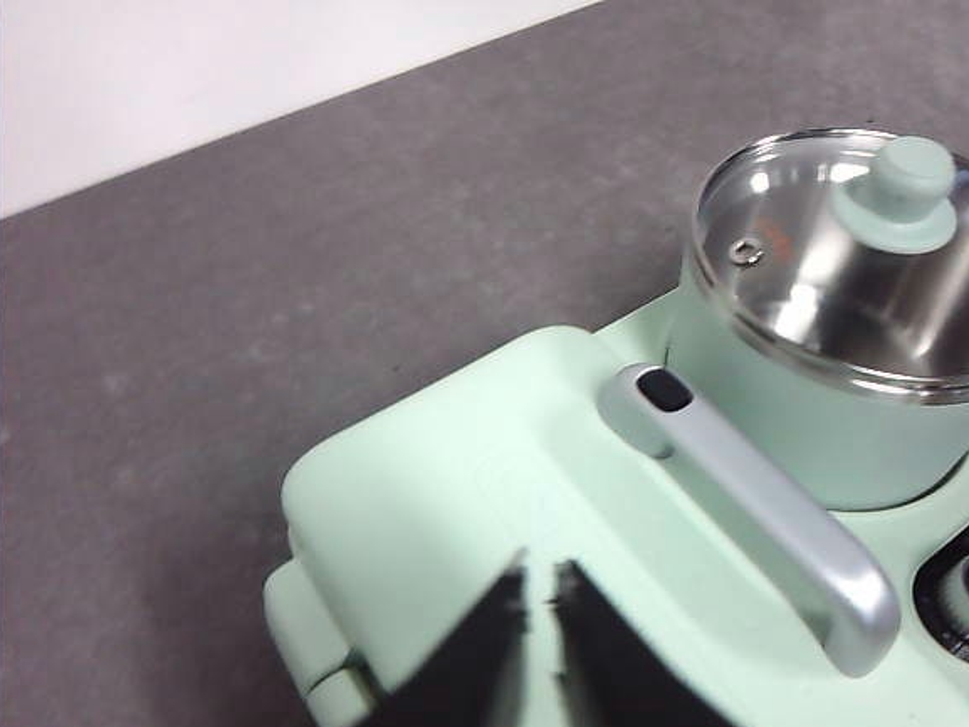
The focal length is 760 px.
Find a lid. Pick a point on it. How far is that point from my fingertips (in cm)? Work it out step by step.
Where the fingertips would meet: pixel (549, 586), depth: about 12.3 cm
Lid: pixel (864, 256), depth: about 31.6 cm
Ahead = object depth - fingertip depth = 31.6 - 12.3 = 19.3 cm
Right of the fingertips: about 13.1 cm
Down from the fingertips: about -9.1 cm
Total distance = sqrt(ahead^2 + right^2 + down^2) = sqrt(19.3^2 + 13.1^2 + (-9.1)^2) = 25.0 cm
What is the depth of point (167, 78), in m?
0.559
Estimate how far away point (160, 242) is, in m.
0.539
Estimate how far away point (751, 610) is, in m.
0.286
